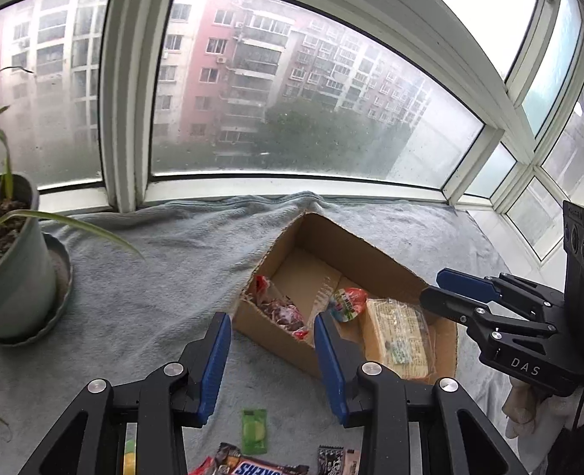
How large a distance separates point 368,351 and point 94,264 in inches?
12.96

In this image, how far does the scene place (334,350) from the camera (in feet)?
0.283

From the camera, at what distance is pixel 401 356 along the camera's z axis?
247 millimetres

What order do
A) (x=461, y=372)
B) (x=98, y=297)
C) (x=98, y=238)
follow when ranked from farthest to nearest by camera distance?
1. (x=461, y=372)
2. (x=98, y=238)
3. (x=98, y=297)

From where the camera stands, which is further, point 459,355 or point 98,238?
point 459,355

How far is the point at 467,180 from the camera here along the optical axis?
0.692 m

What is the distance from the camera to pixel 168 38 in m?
0.208

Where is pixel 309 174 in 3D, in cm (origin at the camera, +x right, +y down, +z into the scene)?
(3.4, -11.7, 47.7)

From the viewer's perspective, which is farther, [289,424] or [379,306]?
[379,306]

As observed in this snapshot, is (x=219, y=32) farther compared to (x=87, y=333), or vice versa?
(x=219, y=32)

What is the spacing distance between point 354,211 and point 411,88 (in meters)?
0.275

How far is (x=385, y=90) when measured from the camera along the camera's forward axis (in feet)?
1.297

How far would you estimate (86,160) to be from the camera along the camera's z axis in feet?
0.853

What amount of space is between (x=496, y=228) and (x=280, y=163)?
40.66 inches

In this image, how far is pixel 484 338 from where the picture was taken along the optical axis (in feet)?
0.377

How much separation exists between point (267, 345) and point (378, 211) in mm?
392

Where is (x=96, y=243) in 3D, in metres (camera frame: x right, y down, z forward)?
(-0.237, 0.004, 0.257)

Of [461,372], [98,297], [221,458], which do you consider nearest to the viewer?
[221,458]

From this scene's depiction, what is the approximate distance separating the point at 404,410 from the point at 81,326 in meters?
0.276

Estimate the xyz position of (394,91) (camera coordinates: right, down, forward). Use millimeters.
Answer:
(190, -266, 404)

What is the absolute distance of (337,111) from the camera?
398 millimetres

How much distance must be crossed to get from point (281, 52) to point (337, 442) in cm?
45.7

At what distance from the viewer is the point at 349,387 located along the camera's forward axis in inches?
2.69
